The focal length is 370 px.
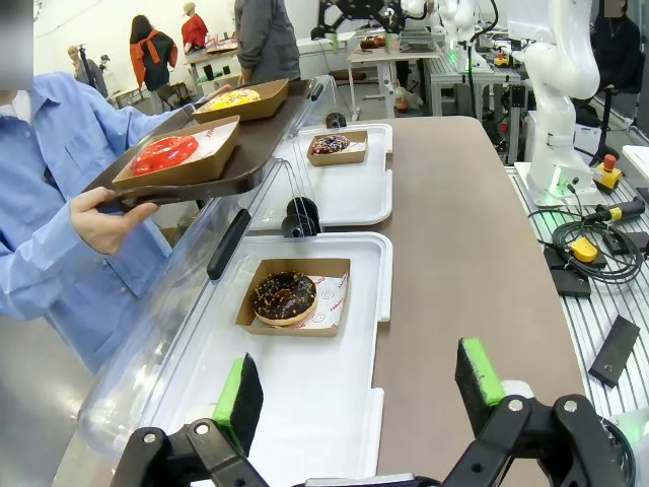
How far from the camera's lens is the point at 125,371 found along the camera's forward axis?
0.925ft

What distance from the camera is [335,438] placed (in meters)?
0.362

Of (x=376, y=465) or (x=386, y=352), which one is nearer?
(x=376, y=465)

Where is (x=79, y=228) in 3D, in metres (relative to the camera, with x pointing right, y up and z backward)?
(-0.280, 0.023, -0.358)

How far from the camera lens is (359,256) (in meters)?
0.578

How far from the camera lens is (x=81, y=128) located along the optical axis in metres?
0.538

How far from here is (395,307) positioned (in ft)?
1.641

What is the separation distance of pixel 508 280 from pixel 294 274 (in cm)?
32.1

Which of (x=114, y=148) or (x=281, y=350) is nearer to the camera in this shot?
(x=281, y=350)

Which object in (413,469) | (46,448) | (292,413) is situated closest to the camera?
(413,469)

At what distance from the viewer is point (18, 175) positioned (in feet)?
1.384

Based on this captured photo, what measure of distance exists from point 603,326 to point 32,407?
2419mm

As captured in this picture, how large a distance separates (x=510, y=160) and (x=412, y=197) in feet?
6.627

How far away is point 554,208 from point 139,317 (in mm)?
929

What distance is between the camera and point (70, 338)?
1.665 feet

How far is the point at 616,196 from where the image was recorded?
0.801 metres

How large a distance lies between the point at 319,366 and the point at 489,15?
9.093ft

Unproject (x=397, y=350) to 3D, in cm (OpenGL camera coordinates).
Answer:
(9.2, -12.8, -44.7)

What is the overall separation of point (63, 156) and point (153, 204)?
0.279 m

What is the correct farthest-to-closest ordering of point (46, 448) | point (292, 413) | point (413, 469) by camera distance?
point (46, 448)
point (292, 413)
point (413, 469)

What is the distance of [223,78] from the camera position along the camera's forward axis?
3.693 m

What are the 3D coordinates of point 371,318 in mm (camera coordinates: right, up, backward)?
(64, -93, -485)

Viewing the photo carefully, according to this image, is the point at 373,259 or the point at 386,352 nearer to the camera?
the point at 386,352
